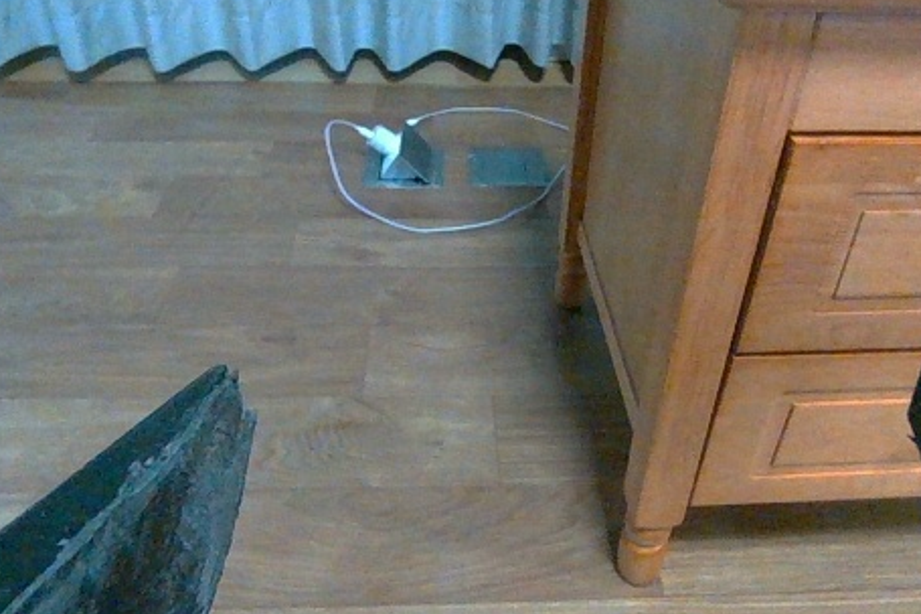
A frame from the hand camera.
<question>In this image, how far are the gripper's fingertips from the drawer at pixel (x=907, y=242)? Round it. Reply in plain English.</question>
<answer>43 cm, roughly.</answer>
